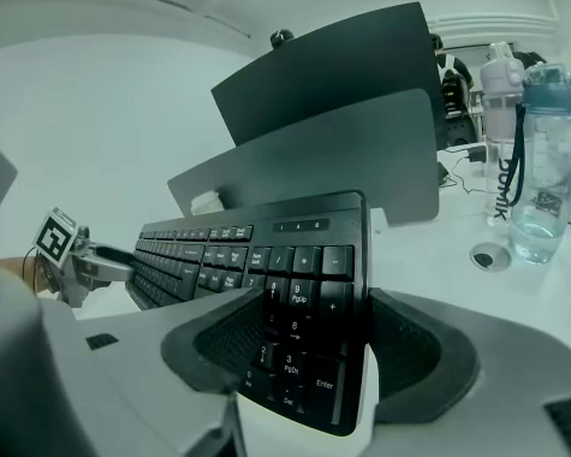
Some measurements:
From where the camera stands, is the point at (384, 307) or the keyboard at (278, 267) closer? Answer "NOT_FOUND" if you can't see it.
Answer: The point at (384, 307)
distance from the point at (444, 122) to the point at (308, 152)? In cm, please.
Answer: 35.8 cm
